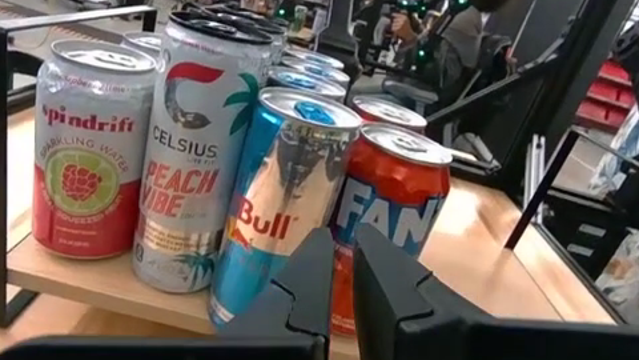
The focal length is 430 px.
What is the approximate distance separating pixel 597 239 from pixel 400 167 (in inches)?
29.92

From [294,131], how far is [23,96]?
502 mm

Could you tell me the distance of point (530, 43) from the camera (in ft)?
12.463

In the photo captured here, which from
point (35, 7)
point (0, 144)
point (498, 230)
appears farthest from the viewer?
point (35, 7)

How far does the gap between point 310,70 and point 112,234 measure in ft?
0.567

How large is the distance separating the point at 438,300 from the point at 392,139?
18.9cm

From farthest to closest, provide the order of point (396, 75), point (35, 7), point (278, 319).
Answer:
point (35, 7) > point (396, 75) > point (278, 319)

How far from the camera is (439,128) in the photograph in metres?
0.760

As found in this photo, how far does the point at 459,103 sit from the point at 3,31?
0.681 m

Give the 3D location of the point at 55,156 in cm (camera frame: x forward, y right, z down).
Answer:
(22.6, -14.5, -1.3)

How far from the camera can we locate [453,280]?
37.2 cm

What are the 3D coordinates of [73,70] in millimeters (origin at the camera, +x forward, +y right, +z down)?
(211, -126, -56)

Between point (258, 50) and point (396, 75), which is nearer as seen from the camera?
point (258, 50)

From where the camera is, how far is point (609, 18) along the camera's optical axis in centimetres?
67.3

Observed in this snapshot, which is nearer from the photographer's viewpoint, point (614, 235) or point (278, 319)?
point (278, 319)

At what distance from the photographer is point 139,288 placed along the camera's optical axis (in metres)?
0.255

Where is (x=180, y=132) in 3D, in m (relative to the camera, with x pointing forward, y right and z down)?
(0.216, -0.071, -0.024)

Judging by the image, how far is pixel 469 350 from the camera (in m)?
0.043

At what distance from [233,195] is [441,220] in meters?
0.423

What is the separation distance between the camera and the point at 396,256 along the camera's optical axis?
0.281ft

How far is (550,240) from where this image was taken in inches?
25.30

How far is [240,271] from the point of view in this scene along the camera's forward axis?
0.227 meters

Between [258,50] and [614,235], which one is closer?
[258,50]
